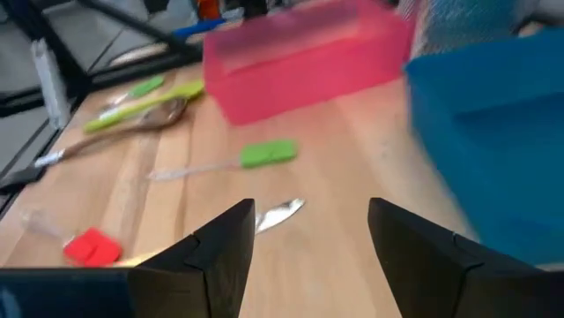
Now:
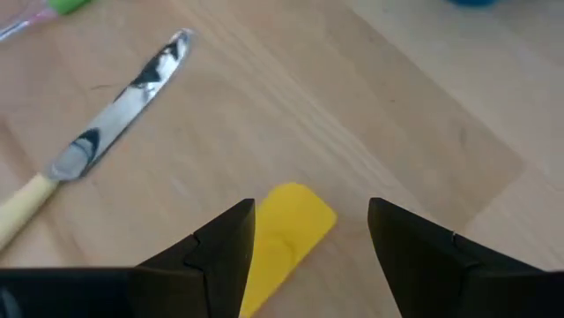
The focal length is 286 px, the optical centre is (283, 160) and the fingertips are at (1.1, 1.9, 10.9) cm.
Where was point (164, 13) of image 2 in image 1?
[291, 185]
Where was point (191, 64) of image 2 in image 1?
[295, 221]
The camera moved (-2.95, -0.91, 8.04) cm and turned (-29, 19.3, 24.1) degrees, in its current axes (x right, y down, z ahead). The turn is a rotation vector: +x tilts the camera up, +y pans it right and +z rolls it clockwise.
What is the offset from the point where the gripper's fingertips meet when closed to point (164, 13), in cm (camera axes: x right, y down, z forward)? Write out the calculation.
Match in image 1: (291, 185)
Lens distortion: small
Without the rotation = (291, 185) rotated by (29, -19.3, -24.1) degrees = (166, 50)
Shift in y = 50 - 13 = 37 px
Pixels from centre = 50 - 160 = -110 px
Depth = (focal length * move down - pixels from centre * move ahead) / shift = (286 * (-0.91) - (-110) * 8.04) / 37 = (-260.26 - (-884.4)) / 37 = 624.14 / 37 = 16.9 cm
Right of the camera = (x - centre x) * depth / focal length = (164 - 283) * 16.9 / 286 = -7.0 cm
Down from the camera = (y - centre y) * depth / focal length = (13 - 160) * 16.9 / 286 = -8.7 cm
Offset = (right, down, depth) - fingertips = (-7.0, -8.7, 16.9) - (1.1, 1.9, 10.9) = (-8.1, -10.6, 6.0) cm
Between the fingers? no
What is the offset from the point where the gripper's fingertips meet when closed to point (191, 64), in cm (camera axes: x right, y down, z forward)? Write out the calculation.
Match in image 1: (295, 221)
Lens distortion: small
Without the rotation = (295, 221) rotated by (29, -19.3, -24.1) degrees = (190, 86)
Shift in y = 86 - 64 = 22 px
Pixels from centre = 86 - 160 = -74 px
Depth = (focal length * move down - pixels from centre * move ahead) / shift = (286 * (-0.91) - (-74) * 8.04) / 22 = (-260.26 - (-594.96)) / 22 = 334.7 / 22 = 15.2 cm
Right of the camera = (x - centre x) * depth / focal length = (191 - 283) * 15.2 / 286 = -4.9 cm
Down from the camera = (y - centre y) * depth / focal length = (64 - 160) * 15.2 / 286 = -5.1 cm
Offset = (right, down, depth) - fingertips = (-4.9, -5.1, 15.2) - (1.1, 1.9, 10.9) = (-6.0, -7.0, 4.3) cm
Between the fingers? no
